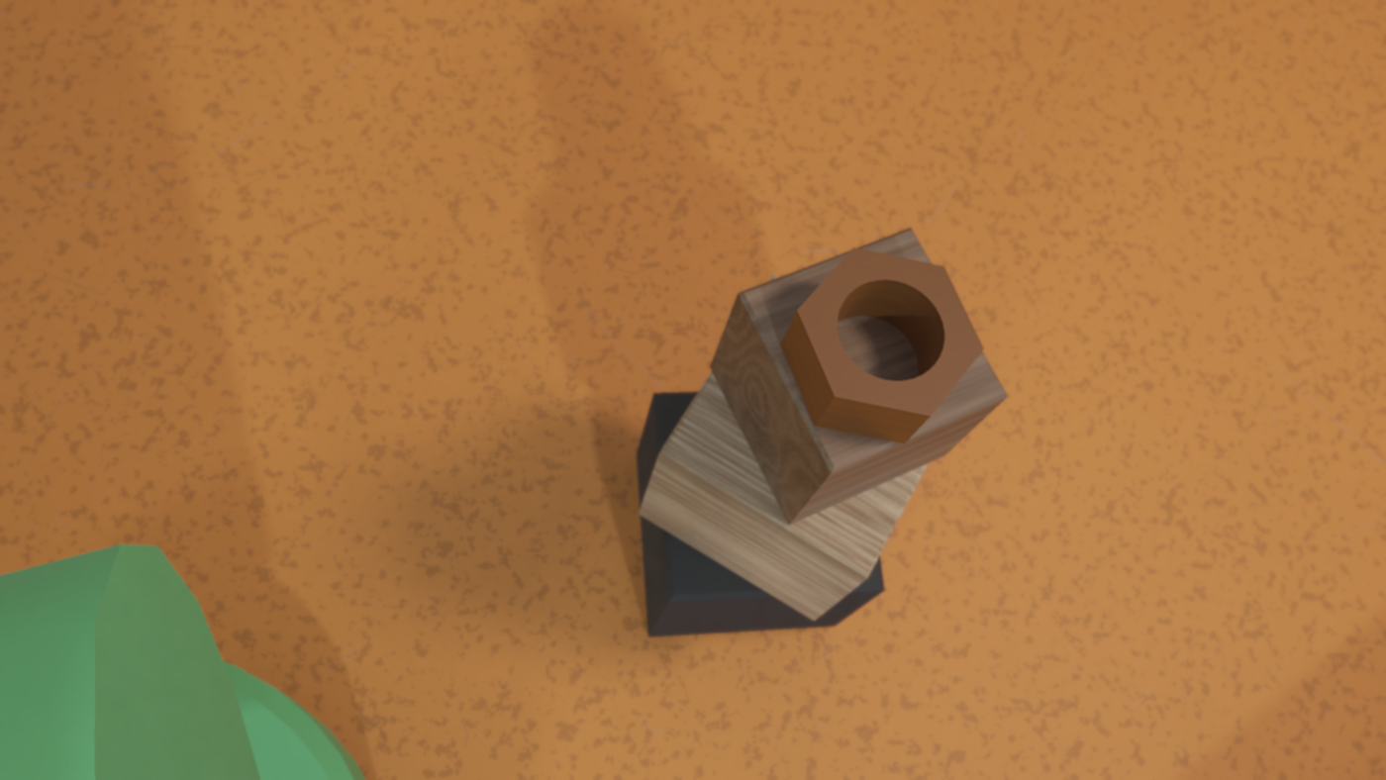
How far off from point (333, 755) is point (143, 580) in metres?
0.11

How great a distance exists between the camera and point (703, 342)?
0.33 metres

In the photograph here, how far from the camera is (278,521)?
29.9 centimetres

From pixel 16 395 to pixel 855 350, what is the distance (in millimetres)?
225

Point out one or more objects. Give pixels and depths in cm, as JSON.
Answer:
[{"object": "nut", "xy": [896, 303], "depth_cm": 19.2}]

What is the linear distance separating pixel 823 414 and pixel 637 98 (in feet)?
0.66

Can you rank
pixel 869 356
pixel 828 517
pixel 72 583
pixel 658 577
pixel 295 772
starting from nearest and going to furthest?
pixel 72 583 → pixel 869 356 → pixel 828 517 → pixel 295 772 → pixel 658 577

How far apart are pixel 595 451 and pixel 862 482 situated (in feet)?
0.39

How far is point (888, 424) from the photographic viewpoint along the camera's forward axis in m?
0.18

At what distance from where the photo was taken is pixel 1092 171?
0.37 meters

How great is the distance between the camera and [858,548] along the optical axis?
219mm

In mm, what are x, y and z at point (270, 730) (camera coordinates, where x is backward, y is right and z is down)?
(-249, -88, 71)

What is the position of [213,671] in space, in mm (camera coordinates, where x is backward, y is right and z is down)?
(-184, -74, 44)

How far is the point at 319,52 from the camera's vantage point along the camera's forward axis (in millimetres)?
350

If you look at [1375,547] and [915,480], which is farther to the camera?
[1375,547]

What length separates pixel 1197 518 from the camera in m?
0.33

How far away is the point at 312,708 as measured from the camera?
0.28 metres

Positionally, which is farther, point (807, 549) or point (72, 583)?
point (807, 549)
